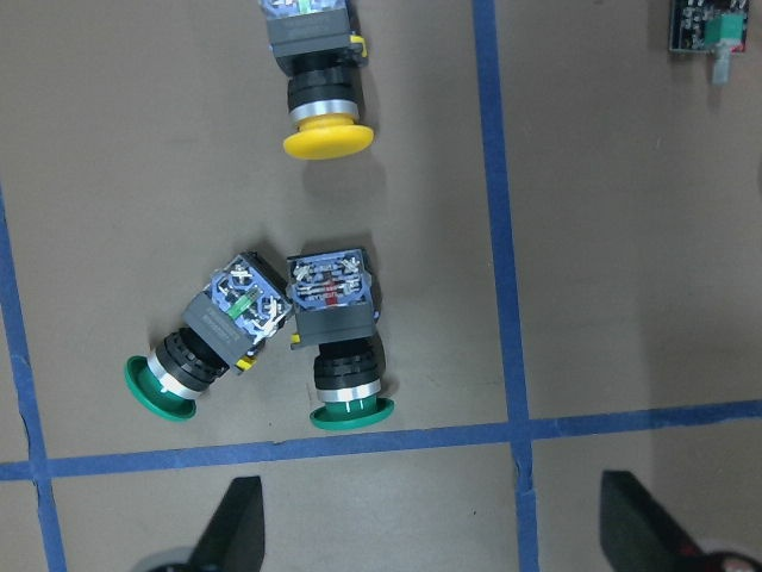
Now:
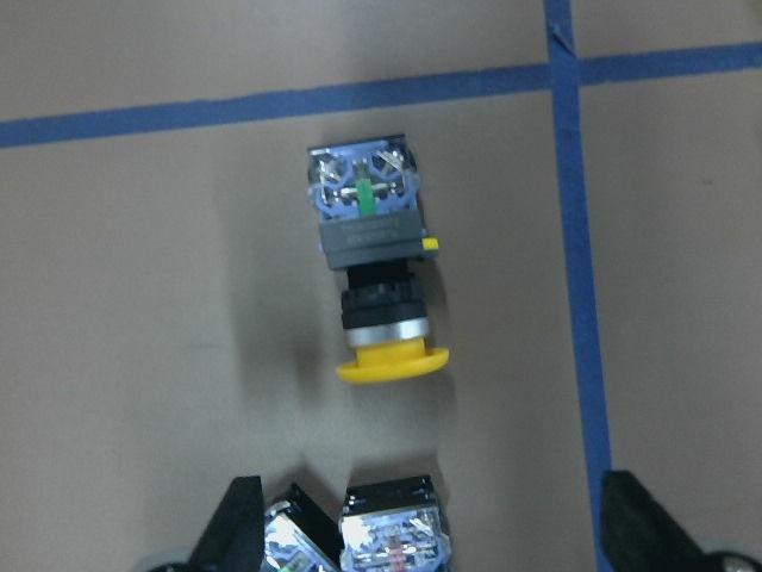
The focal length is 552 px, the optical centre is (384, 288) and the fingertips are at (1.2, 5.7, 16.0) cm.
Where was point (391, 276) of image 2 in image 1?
[324, 65]
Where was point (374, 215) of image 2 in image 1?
[310, 13]
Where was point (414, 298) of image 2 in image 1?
[343, 82]
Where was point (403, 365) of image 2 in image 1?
[333, 128]
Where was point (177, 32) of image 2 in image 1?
out of view
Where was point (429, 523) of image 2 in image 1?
[355, 263]
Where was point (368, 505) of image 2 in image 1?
[310, 256]
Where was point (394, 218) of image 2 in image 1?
[326, 16]
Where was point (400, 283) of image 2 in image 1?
[331, 69]
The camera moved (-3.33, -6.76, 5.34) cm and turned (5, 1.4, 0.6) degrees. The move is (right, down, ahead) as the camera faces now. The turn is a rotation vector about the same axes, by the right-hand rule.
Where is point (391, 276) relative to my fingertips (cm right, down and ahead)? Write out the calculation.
Match in image 1: (324, 65)
Lens distortion: small
Corrected for the turn = (324, 65) rotated by (-5, -1.4, -0.6) degrees = (310, 119)
Disparity in y = 119 - 276 = -157 px
Pixels from centre = 119 - 288 = -169 px
Depth = (focal length * move down - pixels from centre * move ahead) / disparity = (552 * (-6.76) - (-169) * 5.34) / (-157) = (-3731.52 - (-902.46)) / (-157) = -2829.06 / (-157) = 18.0 cm
Right of the camera = (x - centre x) * depth / focal length = (391 - 384) * 18.0 / 552 = 0.2 cm
Down from the camera = (y - centre y) * depth / focal length = (276 - 288) * 18.0 / 552 = -0.4 cm
Offset = (right, down, depth) - fingertips = (0.2, -0.4, 18.0) - (1.2, 5.7, 16.0) = (-1.0, -6.1, 2.0) cm
Between the fingers? no
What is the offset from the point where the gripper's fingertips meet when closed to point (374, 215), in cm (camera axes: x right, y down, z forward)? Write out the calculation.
Match in image 1: (310, 13)
Lens distortion: small
Corrected for the turn = (310, 13) rotated by (-5, -1.4, -0.6) degrees = (297, 71)
Disparity in y = 71 - 215 = -144 px
Pixels from centre = 71 - 288 = -217 px
Depth = (focal length * move down - pixels from centre * move ahead) / disparity = (552 * (-6.76) - (-217) * 5.34) / (-144) = (-3731.52 - (-1158.78)) / (-144) = -2572.74 / (-144) = 17.9 cm
Right of the camera = (x - centre x) * depth / focal length = (374 - 384) * 17.9 / 552 = -0.3 cm
Down from the camera = (y - centre y) * depth / focal length = (215 - 288) * 17.9 / 552 = -2.4 cm
Offset = (right, down, depth) - fingertips = (-0.3, -2.4, 17.9) - (1.2, 5.7, 16.0) = (-1.5, -8.1, 1.9) cm
Between the fingers? no
